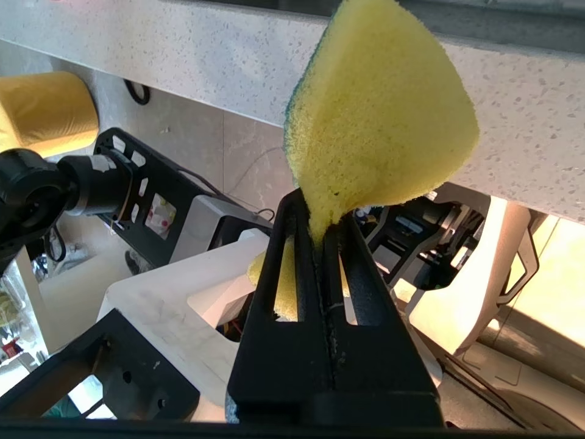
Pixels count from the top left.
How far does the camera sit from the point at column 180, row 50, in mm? 427 mm
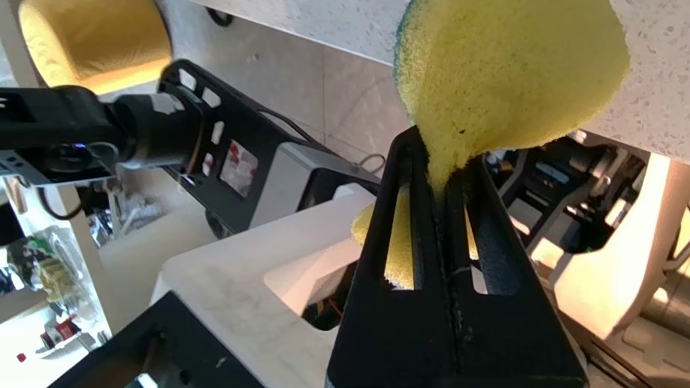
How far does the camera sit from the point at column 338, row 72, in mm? 1653 mm
